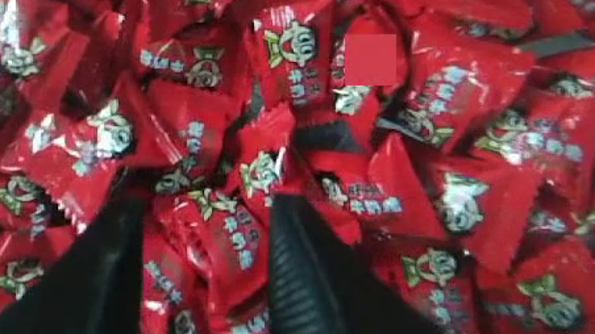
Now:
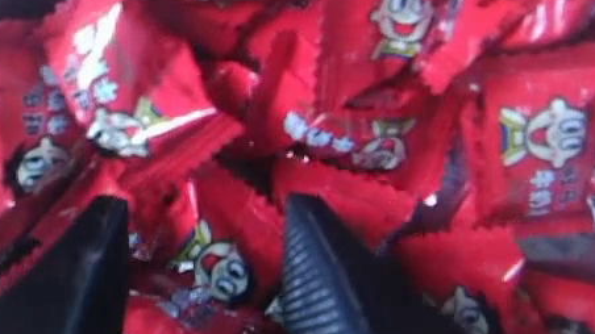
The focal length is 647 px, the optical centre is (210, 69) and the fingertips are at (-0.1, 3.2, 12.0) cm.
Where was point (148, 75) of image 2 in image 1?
[39, 23]
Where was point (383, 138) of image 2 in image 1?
[203, 61]
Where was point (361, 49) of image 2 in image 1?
out of view
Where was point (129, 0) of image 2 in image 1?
out of view
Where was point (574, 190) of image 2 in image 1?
[317, 83]
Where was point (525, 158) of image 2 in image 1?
[282, 62]
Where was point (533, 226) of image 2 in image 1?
[302, 114]
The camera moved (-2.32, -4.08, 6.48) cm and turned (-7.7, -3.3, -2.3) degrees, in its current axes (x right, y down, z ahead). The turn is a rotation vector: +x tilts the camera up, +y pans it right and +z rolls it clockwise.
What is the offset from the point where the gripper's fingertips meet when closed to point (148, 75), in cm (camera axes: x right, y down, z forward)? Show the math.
Same point in image 1: (39, 23)
Lens distortion: small
Corrected for the turn = (39, 23) rotated by (7.7, 3.3, 2.3) degrees = (79, -71)
Shift in y = -71 - 75 = -146 px
Pixels from centre = -71 - 69 = -140 px
Depth = (focal length * move down - pixels from centre * move ahead) / shift = (647 * (-4.08) - (-140) * 6.48) / (-146) = (-2639.76 - (-907.2)) / (-146) = -1732.56 / (-146) = 11.9 cm
Right of the camera = (x - centre x) * depth / focal length = (148 - 210) * 11.9 / 647 = -1.1 cm
Down from the camera = (y - centre y) * depth / focal length = (75 - 69) * 11.9 / 647 = 0.1 cm
From the fingertips = (right, down, depth) - fingertips = (-1.1, 0.1, 11.9) - (-0.1, 3.2, 12.0) = (-1.0, -3.1, -0.1) cm
Between the fingers? no
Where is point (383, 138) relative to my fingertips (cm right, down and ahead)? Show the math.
Same point in image 1: (203, 61)
Lens distortion: small
Corrected for the turn = (203, 61) rotated by (7.7, 3.3, 2.3) degrees = (243, -26)
Shift in y = -26 - 138 = -164 px
Pixels from centre = -26 - 69 = -95 px
Depth = (focal length * move down - pixels from centre * move ahead) / shift = (647 * (-4.08) - (-95) * 6.48) / (-164) = (-2639.76 - (-615.6)) / (-164) = -2024.16 / (-164) = 12.3 cm
Right of the camera = (x - centre x) * depth / focal length = (383 - 210) * 12.3 / 647 = 3.3 cm
Down from the camera = (y - centre y) * depth / focal length = (138 - 69) * 12.3 / 647 = 1.3 cm
From the fingertips = (right, down, depth) - fingertips = (3.3, 1.3, 12.3) - (-0.1, 3.2, 12.0) = (3.4, -1.9, 0.3) cm
Between the fingers? maybe
